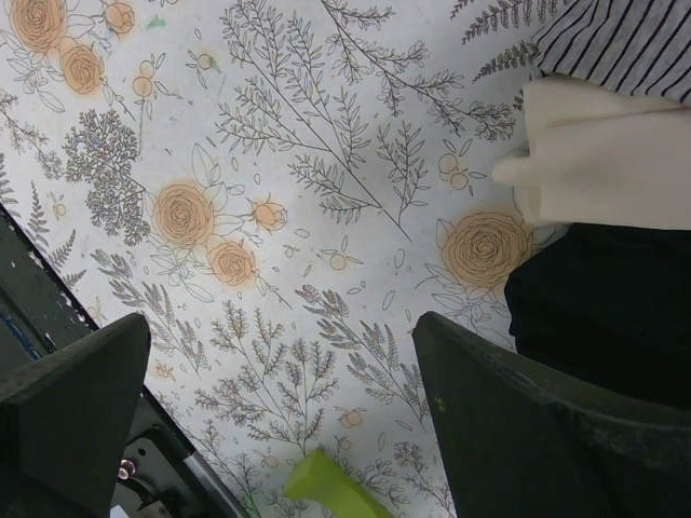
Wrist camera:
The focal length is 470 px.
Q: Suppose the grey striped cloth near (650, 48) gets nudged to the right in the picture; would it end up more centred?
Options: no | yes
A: no
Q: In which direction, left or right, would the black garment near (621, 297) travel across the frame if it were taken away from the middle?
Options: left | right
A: right
